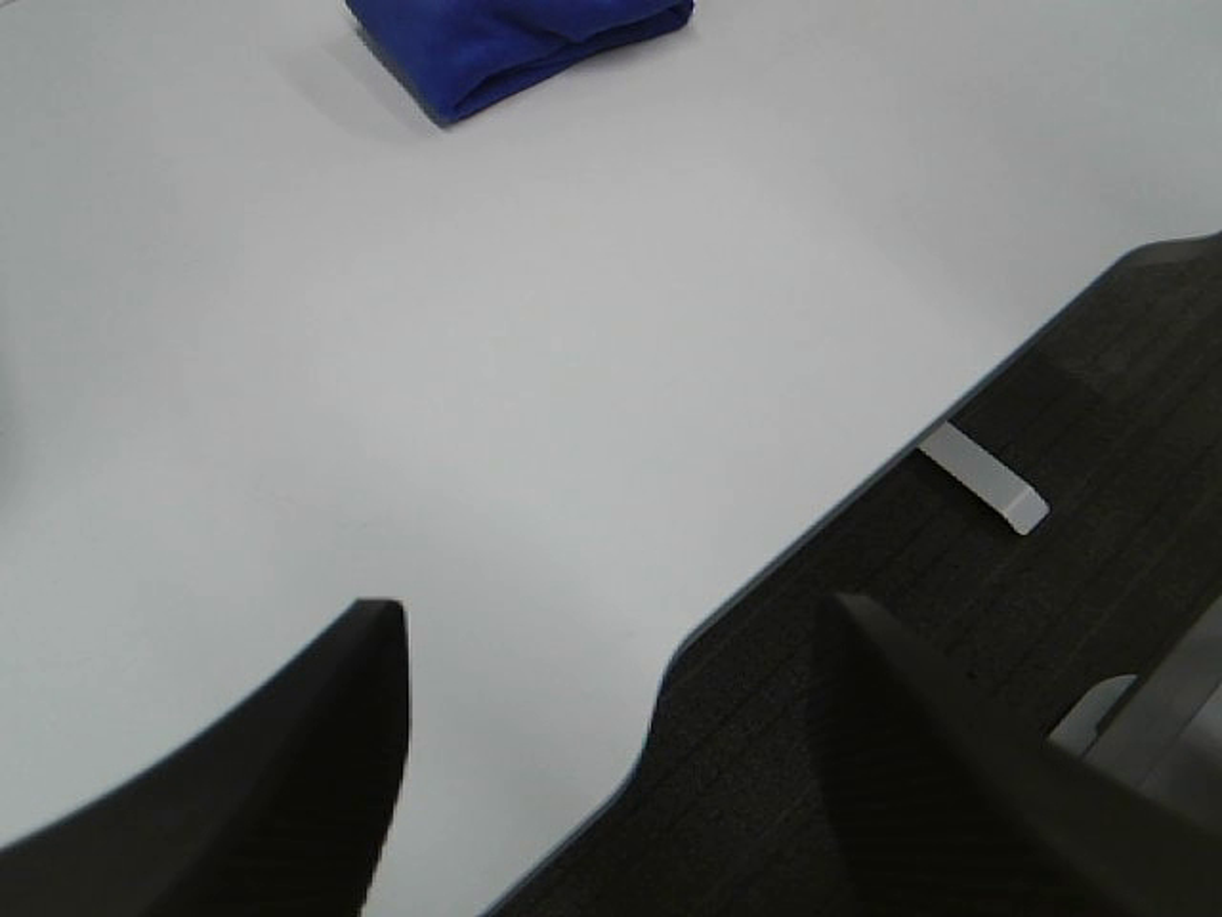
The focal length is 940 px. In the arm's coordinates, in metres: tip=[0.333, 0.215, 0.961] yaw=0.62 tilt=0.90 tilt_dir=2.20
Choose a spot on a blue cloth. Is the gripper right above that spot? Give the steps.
Blue cloth: at (464, 52)
Going straight down, the gripper lands at: (603, 867)
Error right in the image ≈ -0.073 m
Error up in the image ≈ 0.390 m
Image right, in the arm's axes = (cos(yaw), sin(yaw)) = (cos(0.62), sin(0.62)) = (0.814, 0.581)
Image up, in the arm's axes = (-sin(yaw), cos(yaw)) = (-0.581, 0.814)
Move = error right × image right + error up × image up = -0.073 × (0.814, 0.581) + 0.390 × (-0.581, 0.814) = (-0.286, 0.275) m
Target = tip + move = (0.333, 0.215) + (-0.286, 0.275) = (0.047, 0.490) m
Distance to move = √((-0.286)² + 0.275²) = 0.397 m
Lined up (within 0.02 m)? 0.397 ≥ 0.02, so no
